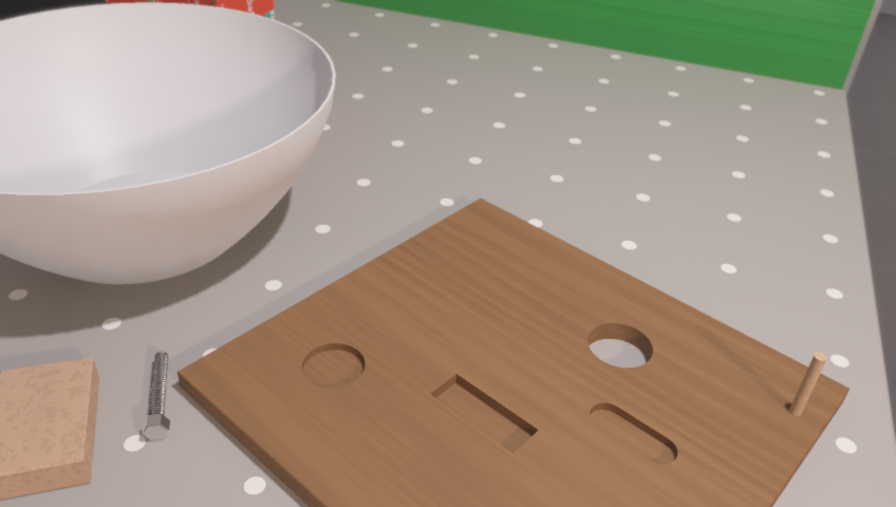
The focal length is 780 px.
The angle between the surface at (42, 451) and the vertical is 90°.
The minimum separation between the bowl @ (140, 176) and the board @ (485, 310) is 1.8 inches.
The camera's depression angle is 37°.
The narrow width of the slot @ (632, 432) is 0.6 inches.
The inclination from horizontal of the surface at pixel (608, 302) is 0°.
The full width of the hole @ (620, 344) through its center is 1.2 inches.
